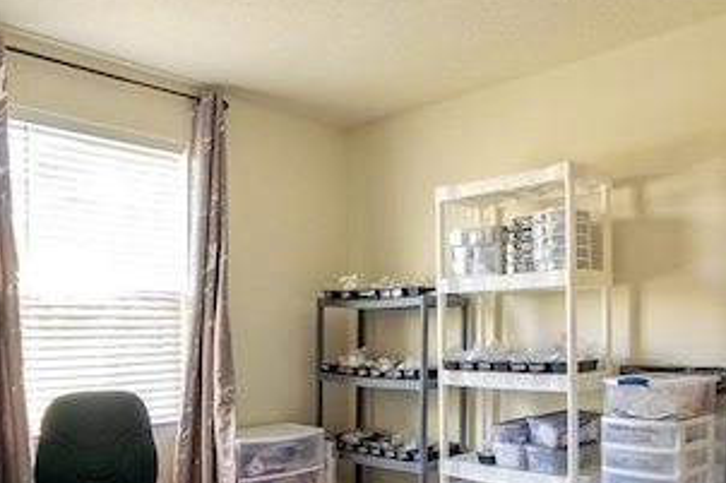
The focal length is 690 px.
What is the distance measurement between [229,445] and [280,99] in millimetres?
1948

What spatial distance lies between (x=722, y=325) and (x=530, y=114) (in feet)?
4.81

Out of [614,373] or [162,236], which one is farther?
[162,236]

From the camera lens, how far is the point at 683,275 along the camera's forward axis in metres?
2.93

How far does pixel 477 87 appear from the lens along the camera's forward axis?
3.87m

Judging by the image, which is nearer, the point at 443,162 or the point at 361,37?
the point at 361,37

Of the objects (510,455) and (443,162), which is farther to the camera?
(443,162)

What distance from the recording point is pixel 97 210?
357cm

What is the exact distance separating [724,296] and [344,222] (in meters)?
2.45

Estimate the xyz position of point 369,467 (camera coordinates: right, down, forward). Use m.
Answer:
(0.04, 1.39, 4.09)

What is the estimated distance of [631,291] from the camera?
10.2ft

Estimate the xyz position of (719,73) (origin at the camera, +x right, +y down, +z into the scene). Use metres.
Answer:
(1.51, -0.70, 2.91)

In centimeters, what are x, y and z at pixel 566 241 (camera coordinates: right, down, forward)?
(88, 1, 292)

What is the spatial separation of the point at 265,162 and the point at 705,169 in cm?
241

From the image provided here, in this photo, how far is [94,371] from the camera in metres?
3.44

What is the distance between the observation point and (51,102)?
3448 millimetres

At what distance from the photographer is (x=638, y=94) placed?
3.19 metres

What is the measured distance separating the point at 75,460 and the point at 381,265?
2.14m

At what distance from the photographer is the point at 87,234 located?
11.6 ft

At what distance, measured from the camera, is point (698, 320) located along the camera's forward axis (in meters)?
2.86

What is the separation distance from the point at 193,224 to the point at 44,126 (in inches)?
31.2
